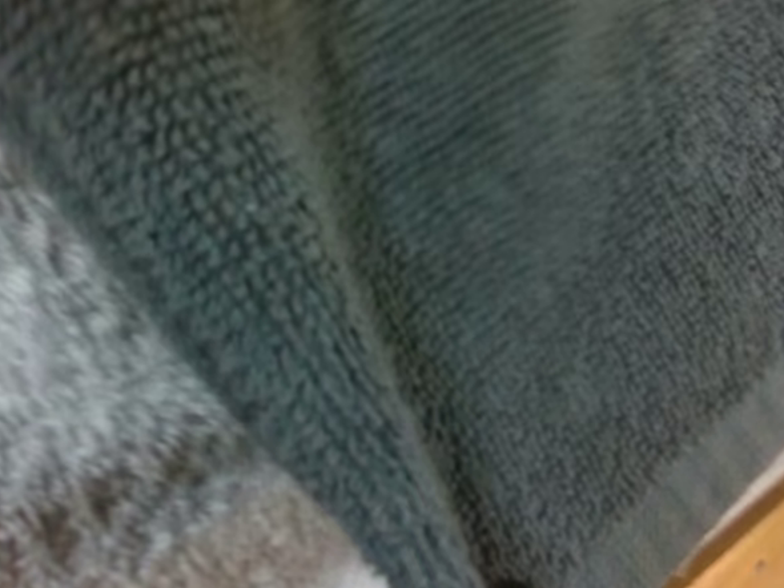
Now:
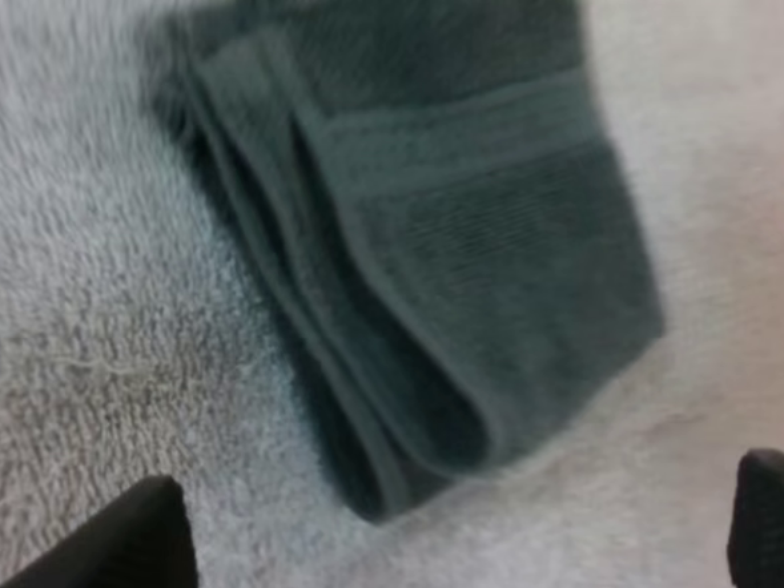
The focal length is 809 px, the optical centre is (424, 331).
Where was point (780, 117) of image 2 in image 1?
out of view
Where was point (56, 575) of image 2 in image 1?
on the gripper
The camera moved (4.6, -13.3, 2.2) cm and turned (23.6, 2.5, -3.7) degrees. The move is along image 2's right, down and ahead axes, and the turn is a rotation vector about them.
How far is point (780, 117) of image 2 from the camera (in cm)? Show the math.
In image 1: out of view, so can't triangulate
Estimated depth ≈ 32.0 cm
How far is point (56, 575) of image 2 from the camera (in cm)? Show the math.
In image 1: it moves with the camera, so can't triangulate
Estimated depth ≈ 7.1 cm
